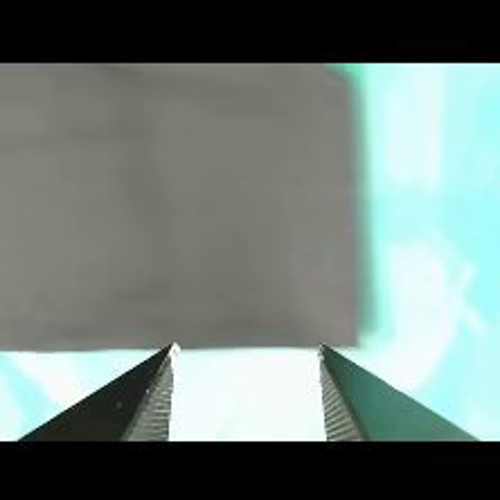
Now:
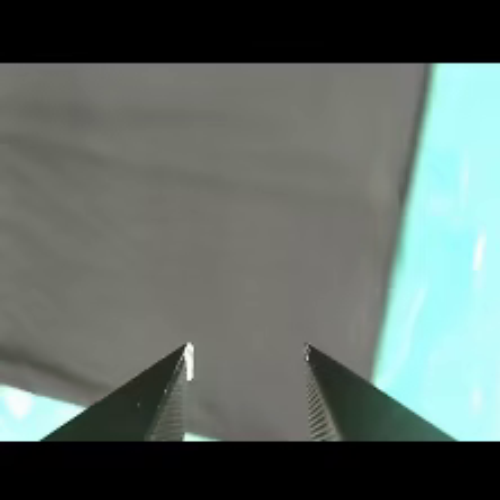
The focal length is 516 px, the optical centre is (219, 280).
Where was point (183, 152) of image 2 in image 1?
[64, 95]
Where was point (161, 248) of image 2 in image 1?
[74, 215]
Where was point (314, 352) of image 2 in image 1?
on the gripper
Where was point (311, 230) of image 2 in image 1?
[223, 145]
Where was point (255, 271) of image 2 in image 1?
[177, 213]
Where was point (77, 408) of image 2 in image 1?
[46, 413]
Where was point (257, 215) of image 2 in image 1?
[160, 145]
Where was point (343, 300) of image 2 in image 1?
[281, 220]
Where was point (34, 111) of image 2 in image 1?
out of view
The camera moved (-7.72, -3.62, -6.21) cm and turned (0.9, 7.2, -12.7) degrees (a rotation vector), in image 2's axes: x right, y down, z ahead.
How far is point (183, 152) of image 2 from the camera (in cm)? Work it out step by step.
Match in image 1: (64, 95)
Lens distortion: small
Corrected for the turn = (64, 95) rotated by (-0.9, -7.2, 12.7) degrees = (38, 59)
Parallax in x = 38 - 183 = -145 px
Pixels from centre = 38 - 219 = -181 px
Depth = (focal length × move right - pixels from centre × move ahead) / parallax = (516 × (-7.72) - (-181) × (-6.21)) / (-145) = (-3983.52 - 1124.01) / (-145) = -5107.53 / (-145) = 35.2 cm
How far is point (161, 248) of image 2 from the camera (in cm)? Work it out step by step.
Match in image 1: (74, 215)
Lens distortion: small
Corrected for the turn = (74, 215) rotated by (-0.9, -7.2, 12.7) degrees = (20, 182)
Parallax in x = 20 - 161 = -141 px
Pixels from centre = 20 - 219 = -199 px
Depth = (focal length × move right - pixels from centre × move ahead) / parallax = (516 × (-7.72) - (-199) × (-6.21)) / (-141) = (-3983.52 - 1235.79) / (-141) = -5219.31 / (-141) = 37.0 cm
